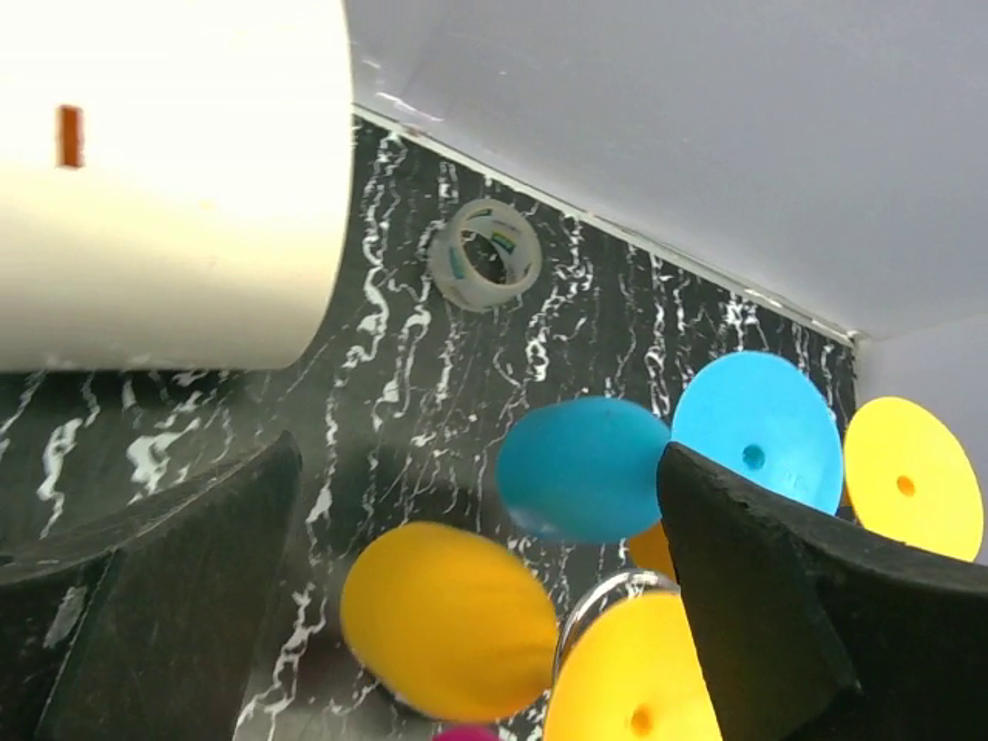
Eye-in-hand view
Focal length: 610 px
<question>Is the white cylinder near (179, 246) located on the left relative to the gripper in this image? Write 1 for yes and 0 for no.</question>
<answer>1</answer>
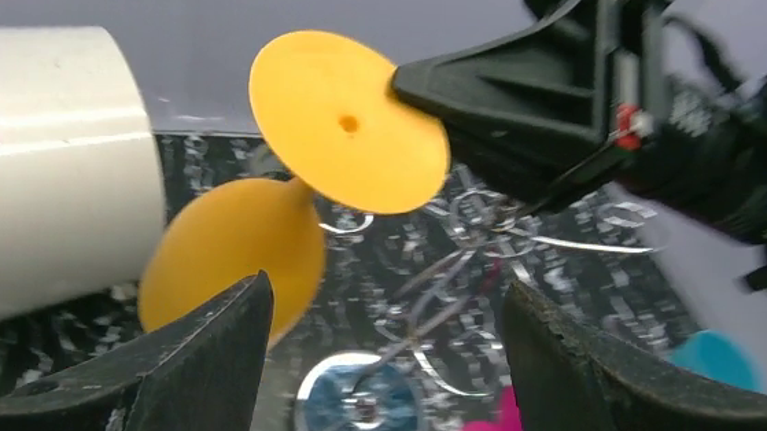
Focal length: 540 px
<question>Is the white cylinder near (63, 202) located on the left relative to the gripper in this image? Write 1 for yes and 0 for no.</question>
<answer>1</answer>
